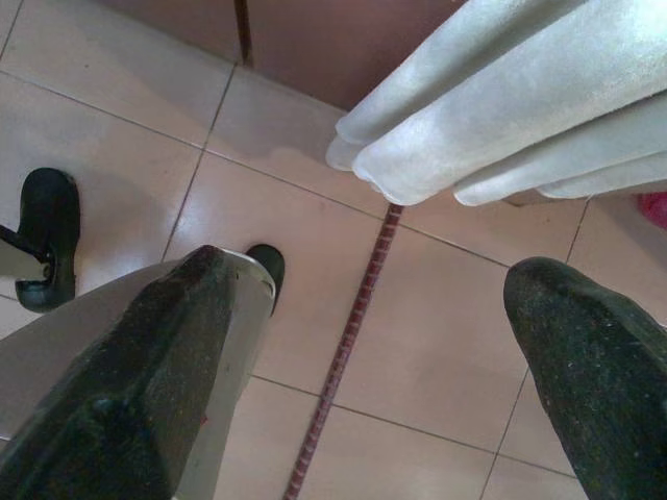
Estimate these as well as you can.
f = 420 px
Range to the spot at (x=534, y=205) (cm)?

68.7

I'd like the distance from the camera to the spot at (x=126, y=233). Measure in cm.

61.9

Quick check: how far is the spot at (x=362, y=213) from the spot at (x=534, y=205) (cm)?

28.6

How far is the spot at (x=362, y=213) from where the picture was taken (cm)?

66.0

Nearer to camera: the spot at (x=600, y=366), or the spot at (x=17, y=50)?

spot at (x=600, y=366)

How much distance separates the camera from the spot at (x=146, y=351) (cm)?

6.1

